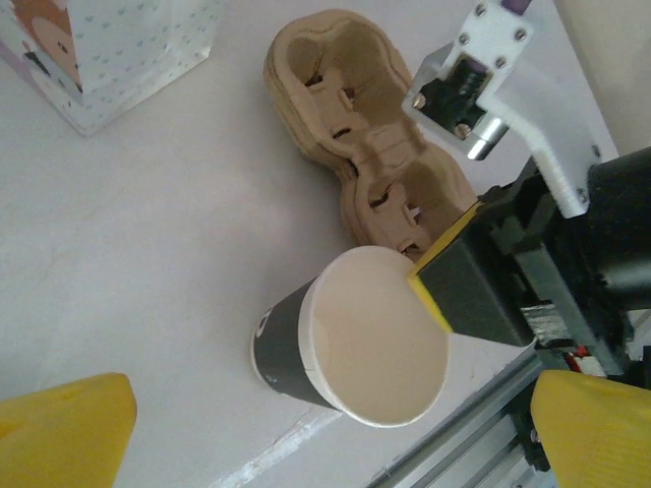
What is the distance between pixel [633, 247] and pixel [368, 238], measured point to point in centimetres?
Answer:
15.5 centimeters
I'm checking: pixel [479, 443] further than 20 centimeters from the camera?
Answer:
yes
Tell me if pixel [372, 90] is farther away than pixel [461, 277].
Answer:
yes
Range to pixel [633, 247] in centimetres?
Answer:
12.9 centimeters
